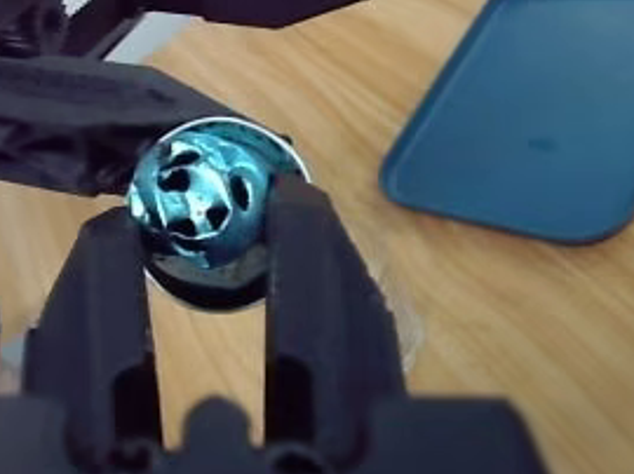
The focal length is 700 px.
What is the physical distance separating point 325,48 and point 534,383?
0.382 meters

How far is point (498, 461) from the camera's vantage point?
0.059 meters

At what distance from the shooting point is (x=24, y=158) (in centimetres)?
15.0

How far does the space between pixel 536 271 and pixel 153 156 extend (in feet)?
1.212

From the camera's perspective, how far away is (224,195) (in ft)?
0.337

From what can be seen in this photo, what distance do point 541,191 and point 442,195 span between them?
0.062m

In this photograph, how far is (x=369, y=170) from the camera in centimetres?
54.2

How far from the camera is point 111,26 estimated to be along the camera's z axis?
222 mm

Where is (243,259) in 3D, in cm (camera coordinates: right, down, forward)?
(-1.1, 0.3, 10.4)

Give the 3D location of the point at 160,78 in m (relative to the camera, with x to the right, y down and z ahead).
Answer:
(-0.031, -0.032, 0.136)

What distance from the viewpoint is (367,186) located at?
0.533m

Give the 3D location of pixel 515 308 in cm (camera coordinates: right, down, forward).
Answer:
(11.4, 4.2, 43.0)

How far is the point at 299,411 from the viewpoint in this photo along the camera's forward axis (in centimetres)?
7.3

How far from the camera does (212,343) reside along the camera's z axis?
498 millimetres

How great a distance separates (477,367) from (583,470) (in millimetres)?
76

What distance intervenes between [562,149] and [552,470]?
8.36 inches

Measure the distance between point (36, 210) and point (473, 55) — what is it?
444 millimetres

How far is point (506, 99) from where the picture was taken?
53.0 centimetres
